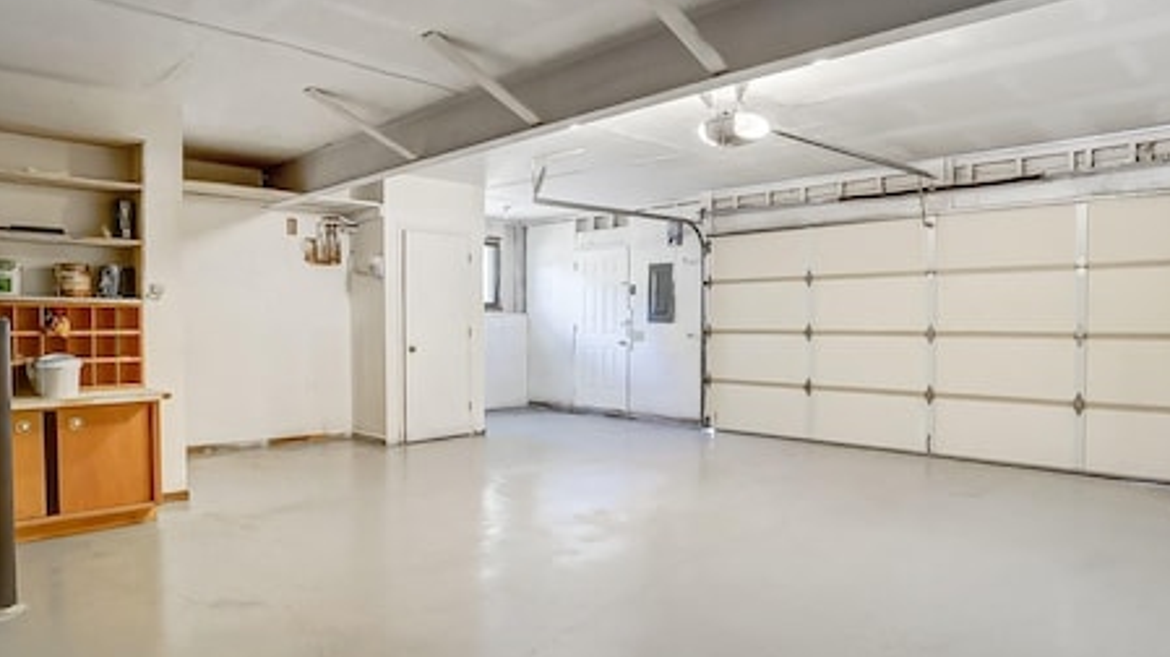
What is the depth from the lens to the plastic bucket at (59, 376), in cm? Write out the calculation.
Edge pixels: (27, 372), (81, 372)
True size across the view ≈ 30.9 cm
Apparent size = 81 - 27 = 54 px
Focal length ≈ 740 px
Distance = focal length × true size / apparent size = 740 × 30.9 / 54 = 423.4 cm
